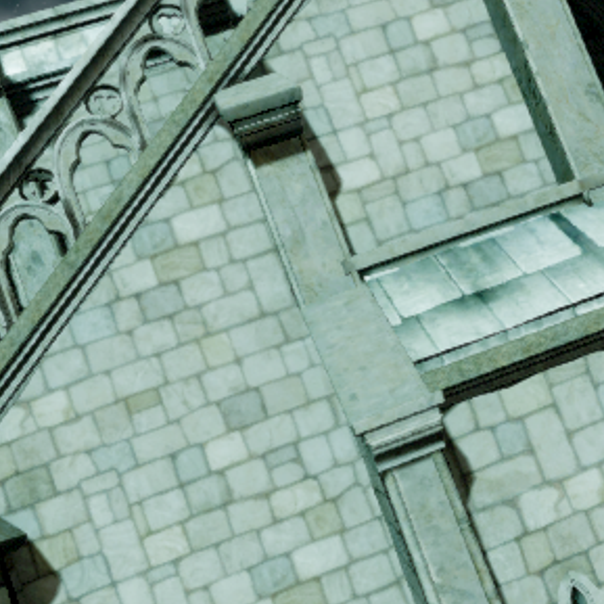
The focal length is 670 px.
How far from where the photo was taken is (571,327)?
5.70m

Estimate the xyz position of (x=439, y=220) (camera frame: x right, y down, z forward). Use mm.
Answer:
(1512, -837, 7225)

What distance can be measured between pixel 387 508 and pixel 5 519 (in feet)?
12.4

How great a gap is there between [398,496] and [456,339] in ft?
4.92

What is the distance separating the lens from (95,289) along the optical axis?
715 cm

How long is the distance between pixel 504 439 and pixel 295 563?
2.45m

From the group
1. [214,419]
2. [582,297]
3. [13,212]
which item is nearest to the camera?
[582,297]

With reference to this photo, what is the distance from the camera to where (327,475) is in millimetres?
6645

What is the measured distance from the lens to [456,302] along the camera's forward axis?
6.12m

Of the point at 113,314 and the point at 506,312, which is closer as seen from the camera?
the point at 506,312

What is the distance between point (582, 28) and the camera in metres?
13.5

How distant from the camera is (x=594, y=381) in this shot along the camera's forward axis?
19.0 feet

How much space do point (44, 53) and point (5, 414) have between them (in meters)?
5.71

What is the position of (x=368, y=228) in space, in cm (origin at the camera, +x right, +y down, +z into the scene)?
(75, -74, 723)

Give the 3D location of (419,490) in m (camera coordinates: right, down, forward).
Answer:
(0.94, 1.51, 5.09)

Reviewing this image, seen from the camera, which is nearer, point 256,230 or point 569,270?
point 569,270

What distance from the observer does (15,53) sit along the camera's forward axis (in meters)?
10.3

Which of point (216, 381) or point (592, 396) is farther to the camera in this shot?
point (216, 381)

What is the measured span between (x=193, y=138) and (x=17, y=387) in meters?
3.10

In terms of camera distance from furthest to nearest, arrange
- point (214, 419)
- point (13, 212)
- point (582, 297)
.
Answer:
point (13, 212) > point (214, 419) > point (582, 297)

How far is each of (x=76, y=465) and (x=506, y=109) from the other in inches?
232

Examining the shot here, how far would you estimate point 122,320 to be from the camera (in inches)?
278

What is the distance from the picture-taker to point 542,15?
7.26m
